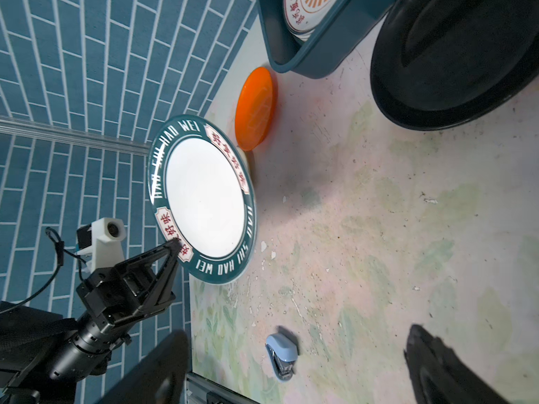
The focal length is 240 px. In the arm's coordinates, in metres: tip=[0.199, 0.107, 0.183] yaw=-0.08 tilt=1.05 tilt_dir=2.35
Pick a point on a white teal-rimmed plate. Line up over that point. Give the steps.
White teal-rimmed plate: pixel (200, 186)
Going straight down, the gripper lands at: (455, 285)
Gap right in the image ≈ -0.192 m
Gap up in the image ≈ 0.092 m
Image right, in the arm's axes = (cos(yaw), sin(yaw)) = (cos(-0.08), sin(-0.08)) = (0.997, -0.080)
Image up, in the arm's axes = (-sin(yaw), cos(yaw)) = (0.080, 0.997)
Move = gap right × image right + gap up × image up = -0.192 × (0.997, -0.080) + 0.092 × (0.080, 0.997) = (-0.184, 0.107) m
Target = tip + move = (0.199, 0.107) + (-0.184, 0.107) = (0.015, 0.214) m
Length of the move = √((-0.184)² + 0.107²) = 0.213 m
Lined up already (within 0.02 m)? 0.213 ≥ 0.02, so no
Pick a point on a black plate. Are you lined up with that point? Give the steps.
Black plate: pixel (467, 41)
Going straight down, the gripper lands at: (455, 285)
Gap right in the image ≈ 0.029 m
Gap up in the image ≈ 0.191 m
Image right, in the arm's axes = (cos(yaw), sin(yaw)) = (cos(-0.08), sin(-0.08)) = (0.997, -0.080)
Image up, in the arm's axes = (-sin(yaw), cos(yaw)) = (0.080, 0.997)
Move = gap right × image right + gap up × image up = 0.029 × (0.997, -0.080) + 0.191 × (0.080, 0.997) = (0.044, 0.188) m
Target = tip + move = (0.199, 0.107) + (0.044, 0.188) = (0.243, 0.295) m
Length of the move = √(0.044² + 0.188²) = 0.193 m
Lined up (within 0.02 m)? 0.193 ≥ 0.02, so no
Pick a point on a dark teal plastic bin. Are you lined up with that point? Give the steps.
Dark teal plastic bin: pixel (361, 7)
Going straight down, the gripper lands at: (455, 285)
Gap right in the image ≈ -0.047 m
Gap up in the image ≈ 0.260 m
Image right, in the arm's axes = (cos(yaw), sin(yaw)) = (cos(-0.08), sin(-0.08)) = (0.997, -0.080)
Image up, in the arm's axes = (-sin(yaw), cos(yaw)) = (0.080, 0.997)
Move = gap right × image right + gap up × image up = -0.047 × (0.997, -0.080) + 0.260 × (0.080, 0.997) = (-0.026, 0.263) m
Target = tip + move = (0.199, 0.107) + (-0.026, 0.263) = (0.173, 0.370) m
Length of the move = √((-0.026)² + 0.263²) = 0.264 m
Lined up (within 0.02 m)? 0.264 ≥ 0.02, so no
